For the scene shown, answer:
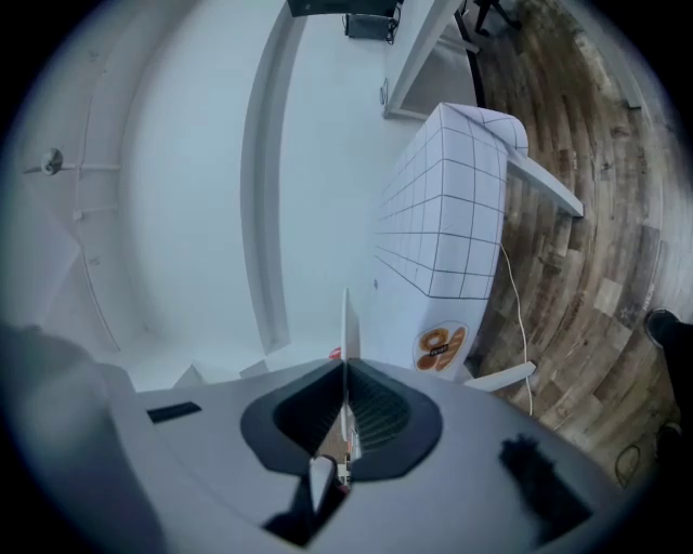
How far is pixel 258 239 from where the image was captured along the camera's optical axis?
0.613m

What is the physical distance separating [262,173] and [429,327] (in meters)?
0.752

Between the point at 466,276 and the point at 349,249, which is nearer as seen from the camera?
the point at 466,276

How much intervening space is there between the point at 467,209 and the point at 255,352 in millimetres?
1053

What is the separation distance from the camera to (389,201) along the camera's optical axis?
63.7cm

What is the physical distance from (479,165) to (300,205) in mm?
581

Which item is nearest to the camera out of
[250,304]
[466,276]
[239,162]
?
[466,276]

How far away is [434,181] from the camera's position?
27.2cm

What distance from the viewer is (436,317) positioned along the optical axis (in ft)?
1.008

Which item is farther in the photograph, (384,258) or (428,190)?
(384,258)

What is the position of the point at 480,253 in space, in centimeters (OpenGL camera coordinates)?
(26.1, 4.0, -26.9)

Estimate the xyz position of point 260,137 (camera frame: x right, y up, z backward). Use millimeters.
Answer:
(-349, 546, -494)

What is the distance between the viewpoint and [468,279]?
285 mm

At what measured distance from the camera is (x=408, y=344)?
14.42 inches

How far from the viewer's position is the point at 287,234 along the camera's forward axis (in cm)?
63.0

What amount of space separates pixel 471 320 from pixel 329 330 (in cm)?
66.9

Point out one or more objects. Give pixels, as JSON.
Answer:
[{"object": "plate", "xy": [349, 318]}]

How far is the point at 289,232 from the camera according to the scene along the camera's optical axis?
62.9cm
